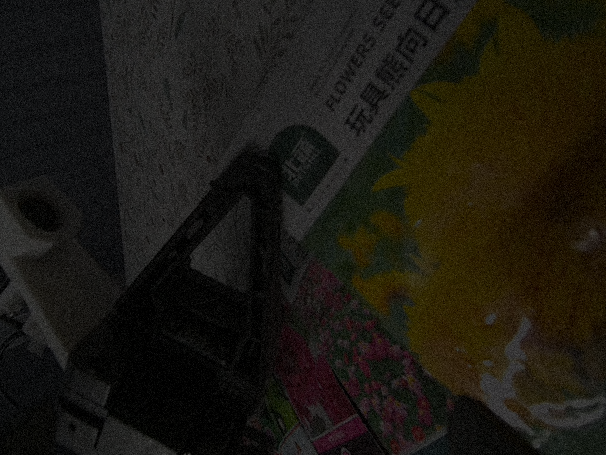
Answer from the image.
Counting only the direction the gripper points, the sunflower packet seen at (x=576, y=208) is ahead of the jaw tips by 34 mm.
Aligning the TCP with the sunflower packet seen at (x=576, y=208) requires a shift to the right.
